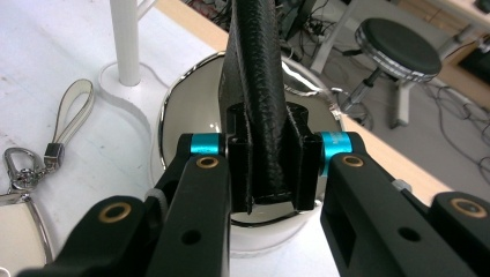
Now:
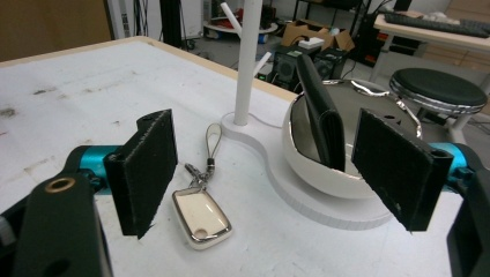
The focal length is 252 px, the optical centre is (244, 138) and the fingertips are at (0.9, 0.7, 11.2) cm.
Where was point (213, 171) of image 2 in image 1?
[56, 163]
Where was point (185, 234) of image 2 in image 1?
out of view
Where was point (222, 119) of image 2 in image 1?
[102, 71]
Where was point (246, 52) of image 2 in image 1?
out of view
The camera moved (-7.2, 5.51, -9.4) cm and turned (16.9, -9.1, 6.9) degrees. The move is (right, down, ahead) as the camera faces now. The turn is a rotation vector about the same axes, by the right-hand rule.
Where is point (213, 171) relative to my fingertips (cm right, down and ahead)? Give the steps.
In image 1: (56, 163)
Lens distortion: small
With the camera's turn undone = (56, 163) rotated by (-16.9, 9.1, -6.9) degrees = (108, 257)
Disparity in x = 108 - 213 = -105 px
Pixels from centre = 108 - 244 = -136 px
Depth = (focal length * move right - pixels from centre * move ahead) / disparity = (252 * (-7.2) - (-136) * (-9.4)) / (-105) = (-1814.4 - 1278.4) / (-105) = -3092.8 / (-105) = 29.5 cm
Right of the camera = (x - centre x) * depth / focal length = (213 - 244) * 29.5 / 252 = -3.6 cm
Down from the camera = (y - centre y) * depth / focal length = (171 - 138) * 29.5 / 252 = 3.9 cm
Offset = (right, down, depth) - fingertips = (-3.6, 3.9, 29.5) - (0.9, 0.7, 11.2) = (-4.5, 3.2, 18.3) cm
Between the fingers? no
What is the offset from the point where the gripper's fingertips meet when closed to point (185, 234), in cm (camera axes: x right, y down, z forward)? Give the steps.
In image 1: out of view, so can't triangulate
Estimated depth: about 22.8 cm
Right of the camera = (x - centre x) * depth / focal length = (185 - 244) * 22.8 / 252 = -5.3 cm
Down from the camera = (y - centre y) * depth / focal length = (234 - 138) * 22.8 / 252 = 8.7 cm
Offset = (right, down, depth) - fingertips = (-5.3, 8.7, 22.8) - (0.9, 0.7, 11.2) = (-6.2, 8.0, 11.6) cm
Between the fingers? no
